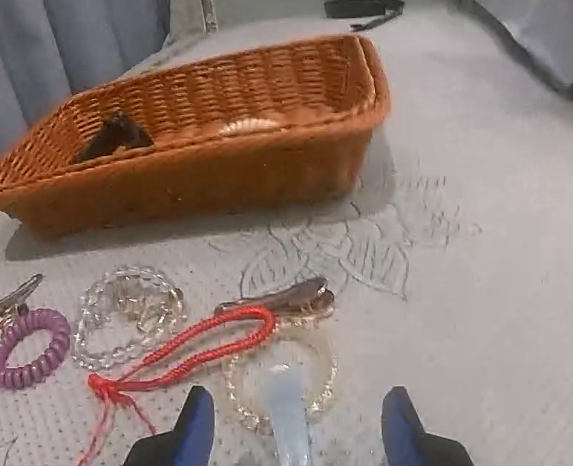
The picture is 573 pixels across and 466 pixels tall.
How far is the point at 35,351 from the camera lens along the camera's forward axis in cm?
21.8

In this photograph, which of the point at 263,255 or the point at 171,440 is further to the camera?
the point at 263,255

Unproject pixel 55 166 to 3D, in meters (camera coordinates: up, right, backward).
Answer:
(0.062, -0.200, -0.360)

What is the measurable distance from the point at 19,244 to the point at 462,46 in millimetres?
607

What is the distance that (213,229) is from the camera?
0.274 metres

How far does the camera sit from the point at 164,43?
3.763ft

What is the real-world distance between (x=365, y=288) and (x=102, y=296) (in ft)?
0.478

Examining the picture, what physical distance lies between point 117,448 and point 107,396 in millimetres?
27

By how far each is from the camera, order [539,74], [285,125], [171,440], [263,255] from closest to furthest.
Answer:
[171,440] < [285,125] < [263,255] < [539,74]

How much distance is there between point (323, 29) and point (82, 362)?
2.582 feet

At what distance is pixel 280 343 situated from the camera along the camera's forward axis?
0.631 ft

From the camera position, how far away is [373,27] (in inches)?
28.64

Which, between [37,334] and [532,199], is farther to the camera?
[532,199]

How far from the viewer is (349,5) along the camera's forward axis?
3.104 ft

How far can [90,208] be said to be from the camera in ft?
0.916

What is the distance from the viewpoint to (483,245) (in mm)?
225

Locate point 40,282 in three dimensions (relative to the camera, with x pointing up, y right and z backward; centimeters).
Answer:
(-2.8, -16.2, -27.0)

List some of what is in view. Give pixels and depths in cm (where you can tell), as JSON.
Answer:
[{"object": "wicker basket", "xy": [183, 172], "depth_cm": 24.8}, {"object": "clear bead bracelet", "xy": [125, 319]}, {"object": "purple coil hair tie", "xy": [29, 357]}, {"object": "red cord", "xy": [191, 349]}]
